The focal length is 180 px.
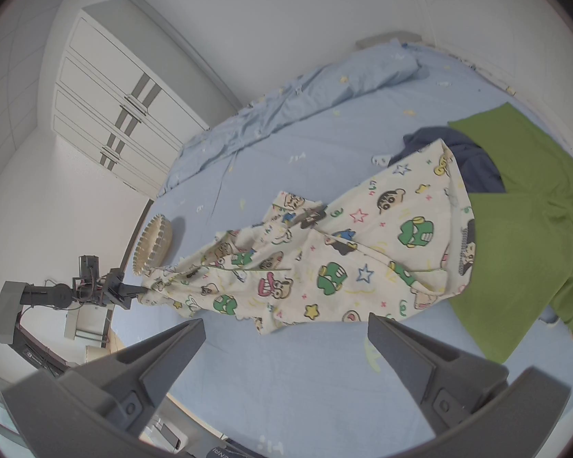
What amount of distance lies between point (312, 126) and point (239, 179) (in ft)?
0.966

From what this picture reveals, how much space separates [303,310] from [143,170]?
7.203ft

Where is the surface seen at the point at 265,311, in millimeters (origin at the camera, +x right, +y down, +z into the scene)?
(-34, 134, 270)

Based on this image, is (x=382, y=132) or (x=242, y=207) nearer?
(x=382, y=132)

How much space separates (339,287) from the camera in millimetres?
246

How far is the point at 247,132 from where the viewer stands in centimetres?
66.8

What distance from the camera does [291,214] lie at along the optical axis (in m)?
0.351

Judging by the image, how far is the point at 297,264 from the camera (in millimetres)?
298

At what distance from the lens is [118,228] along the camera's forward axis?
2.440m

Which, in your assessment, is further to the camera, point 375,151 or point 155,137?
point 155,137

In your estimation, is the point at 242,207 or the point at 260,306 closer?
the point at 260,306

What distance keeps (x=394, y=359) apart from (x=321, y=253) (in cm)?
22.2

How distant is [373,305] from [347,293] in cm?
4.0

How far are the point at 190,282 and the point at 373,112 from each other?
0.632 meters

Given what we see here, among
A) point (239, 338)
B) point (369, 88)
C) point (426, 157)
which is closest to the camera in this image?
point (426, 157)

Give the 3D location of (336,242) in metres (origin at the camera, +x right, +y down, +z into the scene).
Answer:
(0.079, 0.022, 0.274)

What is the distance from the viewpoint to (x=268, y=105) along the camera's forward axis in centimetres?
66.1

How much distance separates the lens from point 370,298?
0.707 feet

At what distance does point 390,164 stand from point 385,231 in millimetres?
146

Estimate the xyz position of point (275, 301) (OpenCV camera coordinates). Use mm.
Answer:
(-17, 118, 276)

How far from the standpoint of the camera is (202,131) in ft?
3.954

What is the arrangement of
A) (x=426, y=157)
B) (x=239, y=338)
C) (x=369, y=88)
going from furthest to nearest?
1. (x=369, y=88)
2. (x=239, y=338)
3. (x=426, y=157)

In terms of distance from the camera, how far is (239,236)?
1.243 feet
